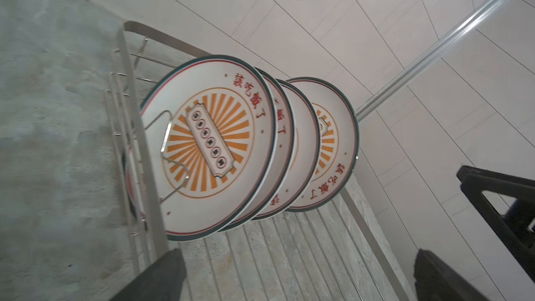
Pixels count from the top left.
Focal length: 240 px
Input: Does the white plate at pixel [335, 118] lie to the right of the gripper in the frame? Write 1 for yes and 0 for no.
Output: 1
Input: Relative to the dish rack at pixel [299, 269], how far left/right, up/down and forward/back is the white plate at pixel [335, 118], using the camera's directions? Use inches. A rough figure will do.
Output: 2 inches to the right, 9 inches up, 0 inches back.
